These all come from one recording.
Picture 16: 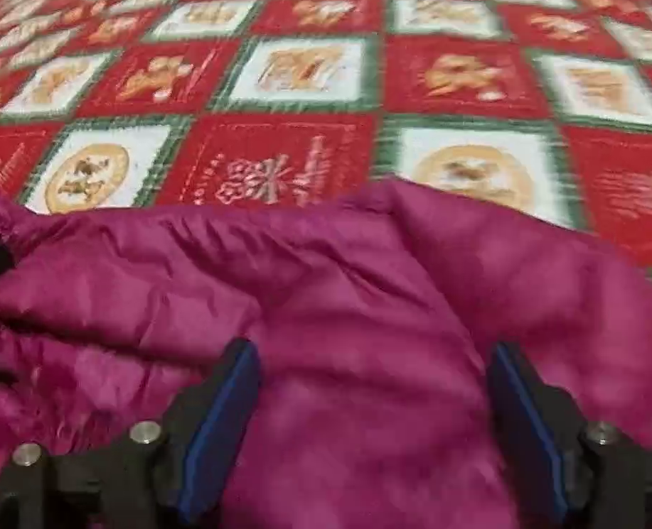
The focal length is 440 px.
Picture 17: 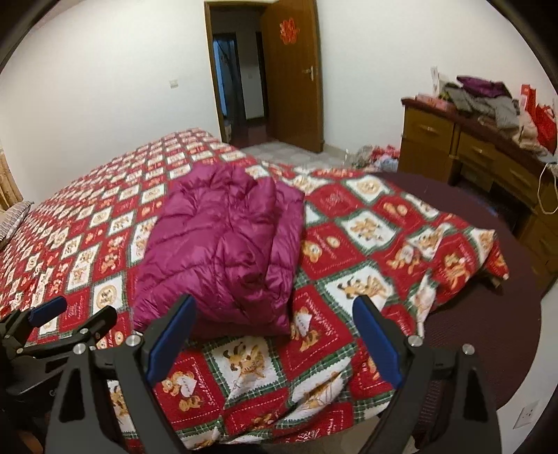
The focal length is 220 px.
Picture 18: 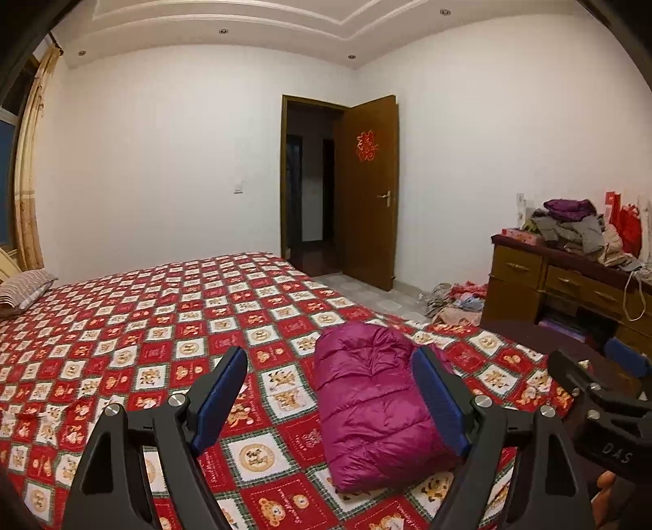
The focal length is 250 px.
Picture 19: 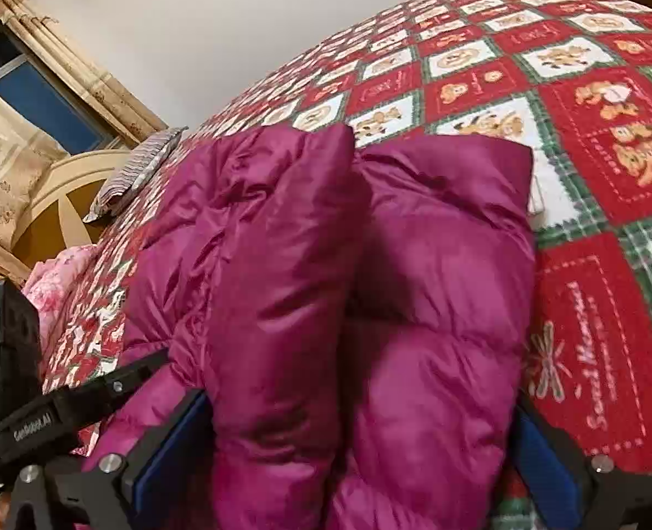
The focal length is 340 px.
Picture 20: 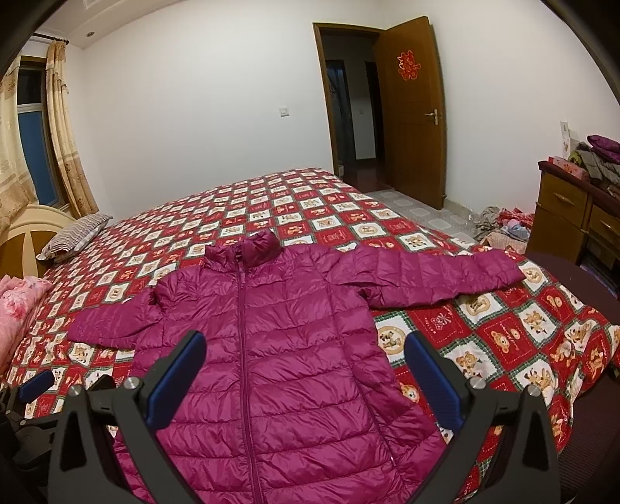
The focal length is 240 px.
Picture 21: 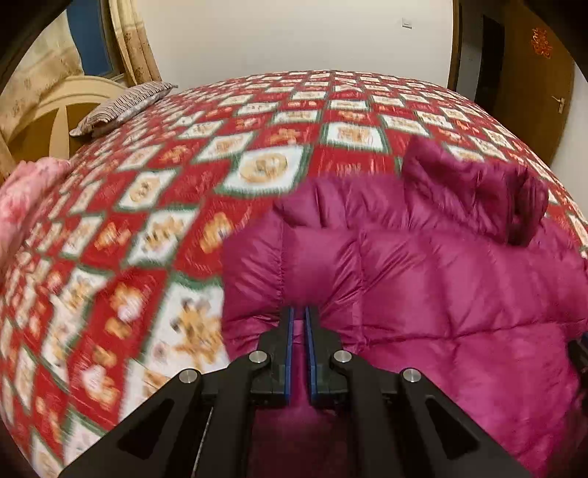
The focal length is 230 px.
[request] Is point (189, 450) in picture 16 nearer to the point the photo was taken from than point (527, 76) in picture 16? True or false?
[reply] true
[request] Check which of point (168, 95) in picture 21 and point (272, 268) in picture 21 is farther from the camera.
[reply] point (168, 95) in picture 21
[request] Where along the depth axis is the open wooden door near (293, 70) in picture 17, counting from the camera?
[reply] 1.89 m
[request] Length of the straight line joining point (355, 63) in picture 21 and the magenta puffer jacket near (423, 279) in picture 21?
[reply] 1.96 m
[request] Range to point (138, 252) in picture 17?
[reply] 0.36 m
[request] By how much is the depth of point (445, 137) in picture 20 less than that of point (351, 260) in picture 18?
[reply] 1.37 m
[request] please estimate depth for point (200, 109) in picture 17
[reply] 2.00 m
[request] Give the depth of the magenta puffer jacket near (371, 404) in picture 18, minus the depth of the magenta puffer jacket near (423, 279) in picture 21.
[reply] 0.19 m
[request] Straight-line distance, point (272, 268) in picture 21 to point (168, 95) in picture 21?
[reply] 1.46 m
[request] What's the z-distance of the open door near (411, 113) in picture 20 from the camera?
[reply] 1.88 m
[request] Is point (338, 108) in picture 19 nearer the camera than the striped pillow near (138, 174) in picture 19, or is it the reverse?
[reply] point (338, 108) in picture 19
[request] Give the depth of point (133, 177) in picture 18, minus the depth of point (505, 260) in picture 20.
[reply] 1.21 m
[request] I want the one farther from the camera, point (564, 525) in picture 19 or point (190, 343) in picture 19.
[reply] point (190, 343) in picture 19
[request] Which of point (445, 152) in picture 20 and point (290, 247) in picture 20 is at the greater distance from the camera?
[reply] point (445, 152) in picture 20
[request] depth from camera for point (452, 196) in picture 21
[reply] 0.17 m
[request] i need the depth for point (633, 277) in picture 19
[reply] 0.09 m
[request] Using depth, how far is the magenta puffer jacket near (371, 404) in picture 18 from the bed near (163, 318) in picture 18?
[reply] 0.69 m
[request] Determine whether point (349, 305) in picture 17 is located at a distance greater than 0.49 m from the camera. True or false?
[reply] false
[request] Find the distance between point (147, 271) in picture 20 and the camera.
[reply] 0.61 m
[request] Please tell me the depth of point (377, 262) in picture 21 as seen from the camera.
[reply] 0.14 m
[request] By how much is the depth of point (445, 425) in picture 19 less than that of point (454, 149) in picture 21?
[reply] 0.20 m
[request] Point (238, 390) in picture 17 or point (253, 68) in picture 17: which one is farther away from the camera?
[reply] point (253, 68) in picture 17
